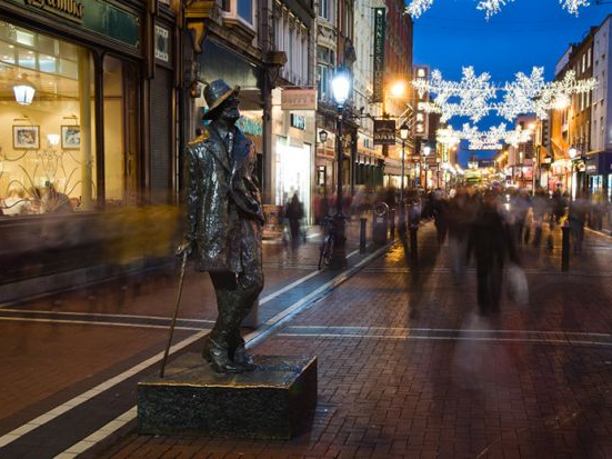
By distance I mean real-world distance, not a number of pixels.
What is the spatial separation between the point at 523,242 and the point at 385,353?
55.8 feet

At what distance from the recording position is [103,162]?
15081mm

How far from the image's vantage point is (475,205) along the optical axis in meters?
12.6

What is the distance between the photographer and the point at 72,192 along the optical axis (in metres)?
14.1

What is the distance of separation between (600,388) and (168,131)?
1317 centimetres

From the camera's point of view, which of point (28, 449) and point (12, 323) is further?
point (12, 323)

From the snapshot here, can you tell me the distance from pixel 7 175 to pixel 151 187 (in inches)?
198

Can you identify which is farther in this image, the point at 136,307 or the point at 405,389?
the point at 136,307

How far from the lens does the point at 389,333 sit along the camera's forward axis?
9014mm

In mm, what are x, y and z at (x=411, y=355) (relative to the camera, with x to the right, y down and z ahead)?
(1136, 1351, 7884)

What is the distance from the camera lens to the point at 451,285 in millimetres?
13607

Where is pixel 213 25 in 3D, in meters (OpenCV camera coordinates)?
(-2.44, -5.41, 19.45)

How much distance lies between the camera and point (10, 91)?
12338 millimetres

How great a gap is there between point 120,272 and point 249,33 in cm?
1041

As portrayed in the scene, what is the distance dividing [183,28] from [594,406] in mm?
14343

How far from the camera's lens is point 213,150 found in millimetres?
5382

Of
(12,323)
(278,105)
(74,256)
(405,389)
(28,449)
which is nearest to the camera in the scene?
(28,449)

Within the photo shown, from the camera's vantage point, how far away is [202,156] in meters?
5.39

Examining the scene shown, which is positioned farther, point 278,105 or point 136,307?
point 278,105

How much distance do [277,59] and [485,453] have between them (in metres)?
21.9

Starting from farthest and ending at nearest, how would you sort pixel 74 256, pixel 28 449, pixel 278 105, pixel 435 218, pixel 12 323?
pixel 278 105
pixel 435 218
pixel 74 256
pixel 12 323
pixel 28 449

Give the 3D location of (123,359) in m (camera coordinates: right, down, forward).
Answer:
(-1.89, 1.35, 7.61)

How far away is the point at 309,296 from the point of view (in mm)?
12102
